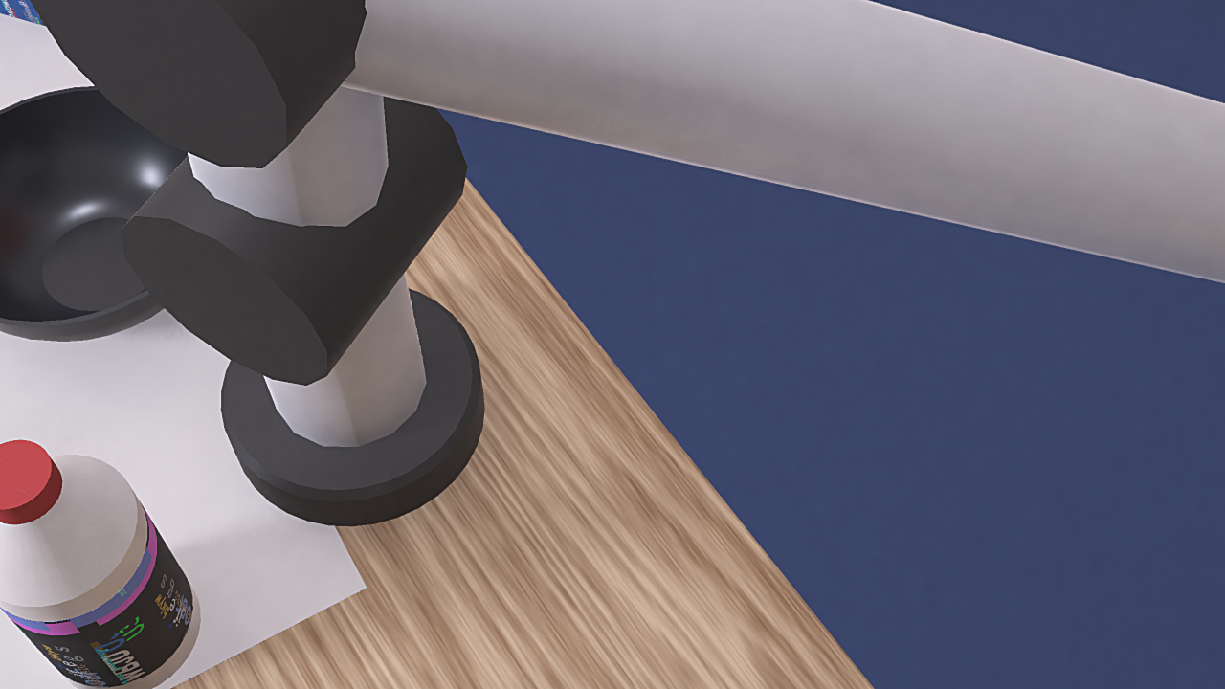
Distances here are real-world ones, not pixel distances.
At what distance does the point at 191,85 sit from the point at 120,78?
0.115 ft

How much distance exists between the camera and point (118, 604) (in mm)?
580

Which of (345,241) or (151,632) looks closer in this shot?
(345,241)

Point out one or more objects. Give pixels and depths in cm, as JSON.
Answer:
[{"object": "bottle", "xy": [90, 572], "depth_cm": 55.8}]

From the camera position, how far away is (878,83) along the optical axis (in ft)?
1.674

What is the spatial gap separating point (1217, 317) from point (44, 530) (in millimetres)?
1666

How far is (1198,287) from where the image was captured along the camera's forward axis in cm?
188.3

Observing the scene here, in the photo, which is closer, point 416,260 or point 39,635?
point 39,635

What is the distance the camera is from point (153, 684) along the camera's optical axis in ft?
2.117

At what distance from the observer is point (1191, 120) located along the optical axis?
0.576 meters

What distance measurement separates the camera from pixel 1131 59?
6.941ft

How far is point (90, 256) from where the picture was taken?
2.556 ft

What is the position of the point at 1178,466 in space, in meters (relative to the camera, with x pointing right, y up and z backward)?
(0.699, -0.151, -1.734)

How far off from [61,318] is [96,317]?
0.255 feet

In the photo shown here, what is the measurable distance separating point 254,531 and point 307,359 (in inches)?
6.47

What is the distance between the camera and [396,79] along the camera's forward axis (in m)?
0.467

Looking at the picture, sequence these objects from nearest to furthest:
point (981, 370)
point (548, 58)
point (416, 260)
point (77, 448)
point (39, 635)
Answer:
point (548, 58) → point (39, 635) → point (77, 448) → point (416, 260) → point (981, 370)

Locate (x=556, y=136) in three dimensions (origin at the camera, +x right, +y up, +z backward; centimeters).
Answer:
(-8.1, 30.1, -203.0)
